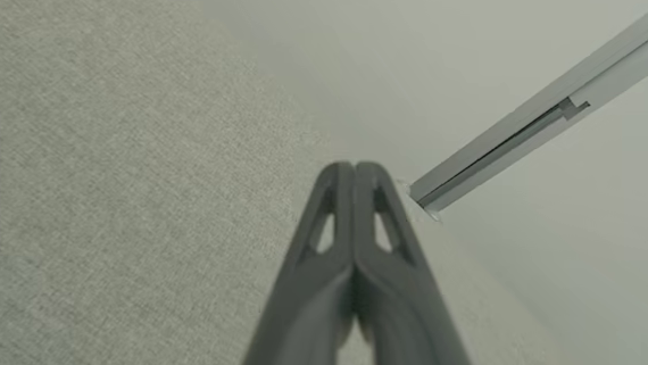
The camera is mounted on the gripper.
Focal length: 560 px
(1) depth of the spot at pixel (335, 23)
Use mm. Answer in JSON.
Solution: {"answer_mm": 704}
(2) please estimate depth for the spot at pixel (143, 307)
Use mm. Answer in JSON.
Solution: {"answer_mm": 227}
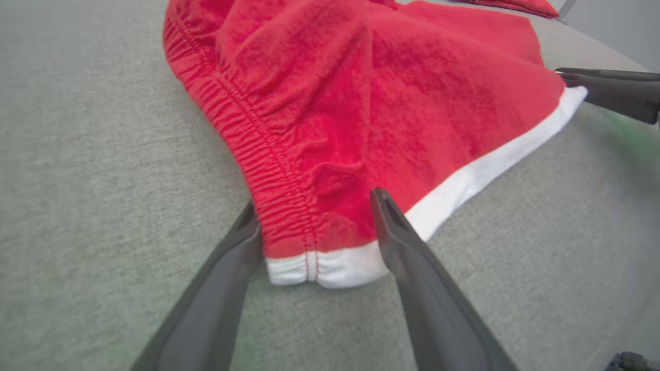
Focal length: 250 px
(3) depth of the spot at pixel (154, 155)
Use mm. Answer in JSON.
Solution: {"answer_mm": 119}
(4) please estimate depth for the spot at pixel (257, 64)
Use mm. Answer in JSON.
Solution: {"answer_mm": 100}
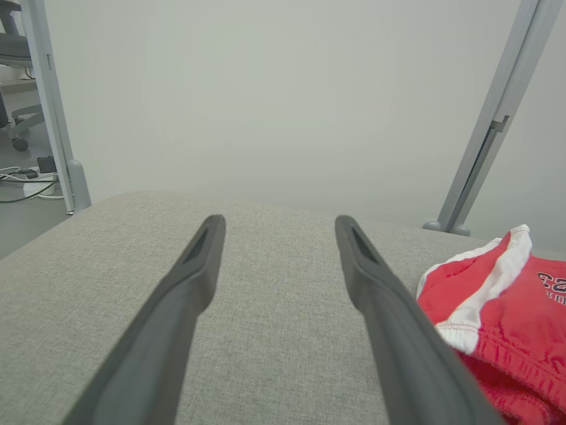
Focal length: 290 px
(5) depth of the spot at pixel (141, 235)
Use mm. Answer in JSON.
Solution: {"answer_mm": 337}
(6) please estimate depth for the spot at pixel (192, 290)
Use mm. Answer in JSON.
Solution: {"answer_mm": 76}
